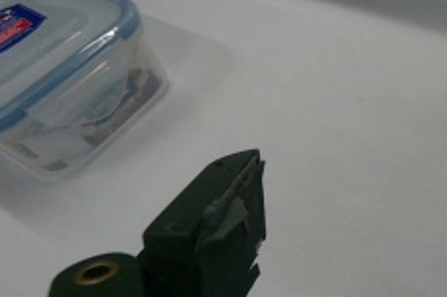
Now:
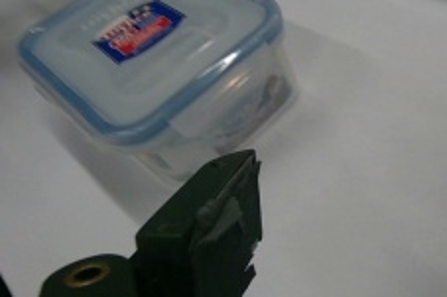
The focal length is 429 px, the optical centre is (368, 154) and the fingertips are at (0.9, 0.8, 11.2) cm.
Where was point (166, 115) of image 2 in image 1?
[23, 105]
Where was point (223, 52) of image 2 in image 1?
[80, 48]
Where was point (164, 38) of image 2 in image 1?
[24, 38]
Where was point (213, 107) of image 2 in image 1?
[74, 97]
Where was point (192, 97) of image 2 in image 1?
[49, 89]
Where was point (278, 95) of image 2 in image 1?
[146, 87]
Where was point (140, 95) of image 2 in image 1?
out of view
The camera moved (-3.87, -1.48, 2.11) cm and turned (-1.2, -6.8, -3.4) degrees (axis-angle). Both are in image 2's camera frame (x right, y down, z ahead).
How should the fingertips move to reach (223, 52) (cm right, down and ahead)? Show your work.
Same point in image 1: (80, 48)
Lens distortion: small
Without the rotation = (80, 48) rotated by (1.2, 6.8, 3.4) degrees = (154, 31)
Shift in x = 154 - 223 = -69 px
Pixels from centre = 154 - 368 = -214 px
Depth = (focal length · move right - pixels from centre · move ahead) / shift = (429 · (-3.87) - (-214) · 2.11) / (-69) = (-1660.23 - (-451.54)) / (-69) = -1208.69 / (-69) = 17.5 cm
Right of the camera = (x - centre x) · depth / focal length = (223 - 368) · 17.5 / 429 = -5.9 cm
Down from the camera = (y - centre y) · depth / focal length = (52 - 154) · 17.5 / 429 = -4.2 cm
From the fingertips = (right, down, depth) - fingertips = (-5.9, -4.2, 17.5) - (0.9, 0.8, 11.2) = (-6.8, -5.0, 6.3) cm
Between the fingers? no
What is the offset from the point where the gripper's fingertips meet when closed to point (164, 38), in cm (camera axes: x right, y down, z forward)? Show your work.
Same point in image 1: (24, 38)
Lens distortion: small
Without the rotation = (24, 38) rotated by (1.2, 6.8, 3.4) degrees = (106, 21)
Shift in x = 106 - 164 = -58 px
Pixels from centre = 106 - 368 = -262 px
Depth = (focal length · move right - pixels from centre · move ahead) / shift = (429 · (-3.87) - (-262) · 2.11) / (-58) = (-1660.23 - (-552.82)) / (-58) = -1107.41 / (-58) = 19.1 cm
Right of the camera = (x - centre x) · depth / focal length = (164 - 368) · 19.1 / 429 = -9.1 cm
Down from the camera = (y - centre y) · depth / focal length = (38 - 154) · 19.1 / 429 = -5.2 cm
From the fingertips = (right, down, depth) - fingertips = (-9.1, -5.2, 19.1) - (0.9, 0.8, 11.2) = (-10.0, -6.0, 7.9) cm
Between the fingers? no
